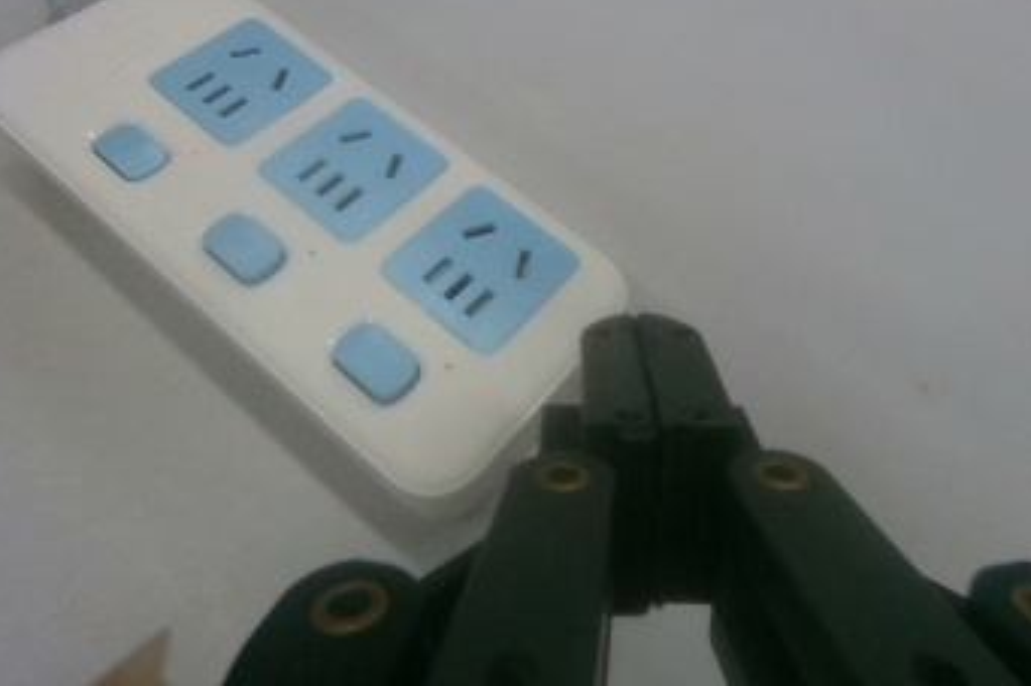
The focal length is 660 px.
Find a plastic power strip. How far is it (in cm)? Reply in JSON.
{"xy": [391, 282], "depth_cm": 14.8}
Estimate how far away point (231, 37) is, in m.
0.17
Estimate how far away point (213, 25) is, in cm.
17.6
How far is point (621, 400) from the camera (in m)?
0.09
